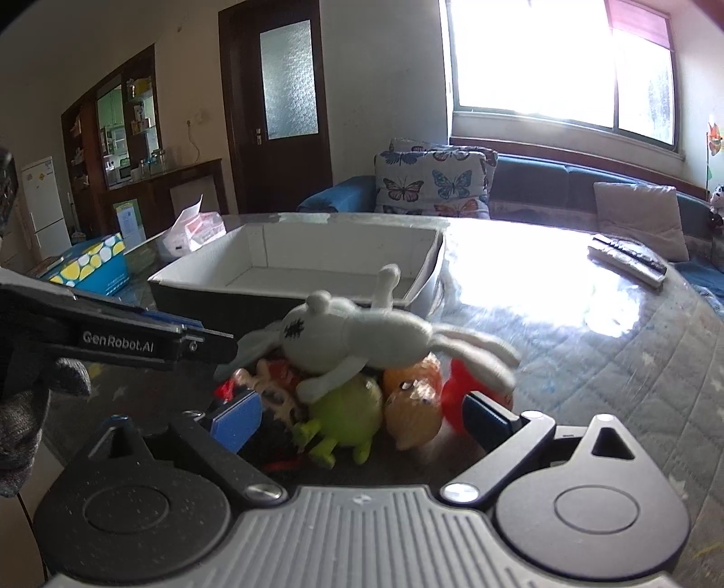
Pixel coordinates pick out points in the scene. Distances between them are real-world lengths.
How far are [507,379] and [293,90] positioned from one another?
2754 mm

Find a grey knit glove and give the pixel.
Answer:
[26,406]

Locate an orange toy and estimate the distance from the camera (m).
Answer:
(414, 406), 0.193 m

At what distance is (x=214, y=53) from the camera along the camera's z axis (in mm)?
1842

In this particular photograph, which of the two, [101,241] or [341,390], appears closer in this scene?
[341,390]

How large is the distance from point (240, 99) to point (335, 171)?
107.5 centimetres

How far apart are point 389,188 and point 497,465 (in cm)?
176.3

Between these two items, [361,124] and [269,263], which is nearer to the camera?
[269,263]

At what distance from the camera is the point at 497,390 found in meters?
0.167

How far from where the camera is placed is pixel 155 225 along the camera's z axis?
8.282 ft

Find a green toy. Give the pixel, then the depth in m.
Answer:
[348,406], 0.194 m

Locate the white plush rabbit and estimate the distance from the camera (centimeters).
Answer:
[362,337], 19.2 centimeters

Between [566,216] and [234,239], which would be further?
[566,216]

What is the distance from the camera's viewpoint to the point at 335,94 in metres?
1.849

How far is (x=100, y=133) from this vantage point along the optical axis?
2906mm

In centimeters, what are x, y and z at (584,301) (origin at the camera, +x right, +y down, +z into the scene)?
(30.7, -1.8, 38.9)

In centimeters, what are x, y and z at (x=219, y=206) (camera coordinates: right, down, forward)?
(-117.0, -88.6, 250.9)

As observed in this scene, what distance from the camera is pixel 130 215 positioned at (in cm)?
353.4

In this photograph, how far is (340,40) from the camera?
163.2 centimetres

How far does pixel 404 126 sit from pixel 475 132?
655 mm

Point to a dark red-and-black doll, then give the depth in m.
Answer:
(271, 398), 0.191 m

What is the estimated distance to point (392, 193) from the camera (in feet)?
5.492
